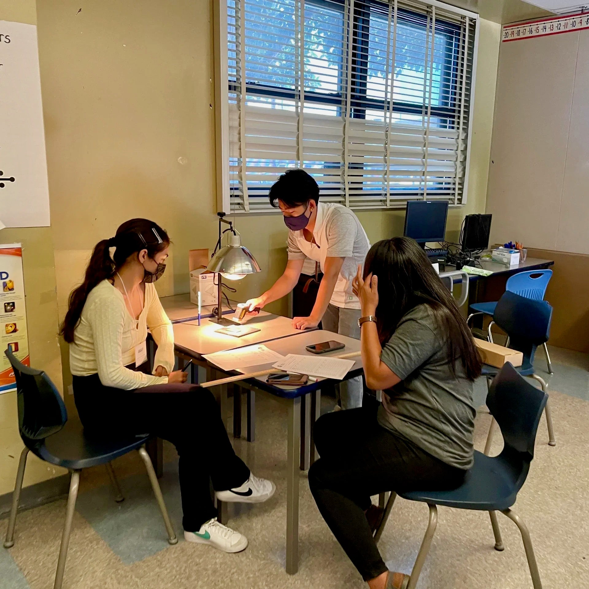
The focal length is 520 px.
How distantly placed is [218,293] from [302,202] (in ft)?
1.96

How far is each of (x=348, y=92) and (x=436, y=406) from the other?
8.57 ft

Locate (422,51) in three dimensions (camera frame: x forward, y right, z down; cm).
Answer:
(404, 98, -187)

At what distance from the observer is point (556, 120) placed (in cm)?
438

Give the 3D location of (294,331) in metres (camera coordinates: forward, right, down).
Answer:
(2.41, 0.00, 0.17)

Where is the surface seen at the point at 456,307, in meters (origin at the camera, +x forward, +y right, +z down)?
(1.67, 0.52, 0.04)

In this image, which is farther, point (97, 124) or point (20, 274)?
point (97, 124)

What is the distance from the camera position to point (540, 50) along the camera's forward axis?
441 centimetres

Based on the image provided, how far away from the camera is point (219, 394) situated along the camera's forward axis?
218 centimetres

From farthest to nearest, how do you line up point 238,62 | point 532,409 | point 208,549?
point 238,62
point 208,549
point 532,409

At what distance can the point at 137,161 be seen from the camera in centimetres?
276

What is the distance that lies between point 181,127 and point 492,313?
2402mm

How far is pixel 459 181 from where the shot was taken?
460 centimetres

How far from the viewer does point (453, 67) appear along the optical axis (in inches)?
171

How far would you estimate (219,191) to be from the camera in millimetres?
3078

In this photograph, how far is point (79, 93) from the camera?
2514 millimetres

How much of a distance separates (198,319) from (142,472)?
77 centimetres

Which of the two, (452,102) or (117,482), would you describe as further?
(452,102)

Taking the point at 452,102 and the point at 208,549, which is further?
the point at 452,102

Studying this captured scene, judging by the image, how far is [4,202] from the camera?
1.94m

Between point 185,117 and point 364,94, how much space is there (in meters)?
1.46

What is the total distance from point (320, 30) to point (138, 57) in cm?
130

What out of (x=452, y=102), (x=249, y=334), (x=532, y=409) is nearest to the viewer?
(x=532, y=409)
